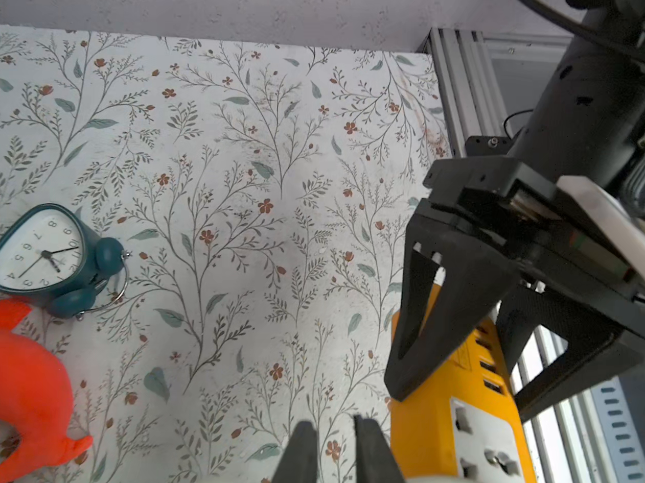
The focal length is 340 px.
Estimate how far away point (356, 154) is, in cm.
45.4
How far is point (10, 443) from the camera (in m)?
0.299
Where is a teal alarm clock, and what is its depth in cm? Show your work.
Position in the image: (50, 264)
Edge pixels: (39, 306), (82, 222)
Size in the image = sqrt((82 - 39)^2 + (306 - 222)^2) = 94 px
True size: about 8.3 cm
Distance = focal length * true size / size in the image = 340 * 8.3 / 94 = 30.0 cm
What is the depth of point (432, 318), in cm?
13.9
